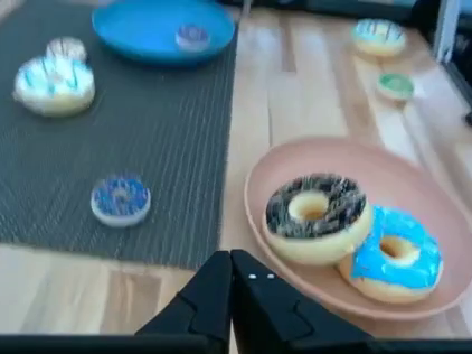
Would light from a torch held at the white donut at [54, 90] have to travel left or right across the picture to reach the blue donut at [414, 275]?

Right

Rotate this image 180 degrees: would the white donut at [54, 90] then appear higher than the blue donut at [414, 275]?

No

Which way would a fan aimed from the blue donut at [414, 275] at the white donut at [54, 90] push the air, right or left as seen by the camera?

Left

